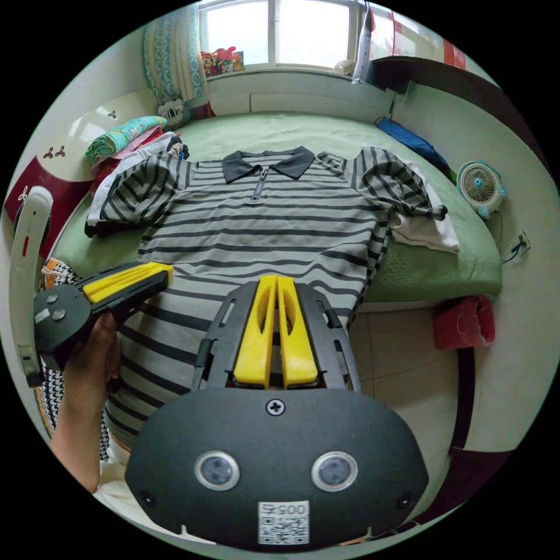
The camera sees pixel [198, 157] at a depth of 454 millimeters.
Measured in 3D, the distance from pixel [305, 200] to pixel [352, 164] is 233 millimeters.
The camera is separated from pixel [234, 236] by 282 millimeters.
The estimated distance from pixel [175, 184] to pixel [234, 236] is 254 millimeters.
The difference in camera distance, pixel [352, 164] minus pixel [203, 263], is 95 millimeters.
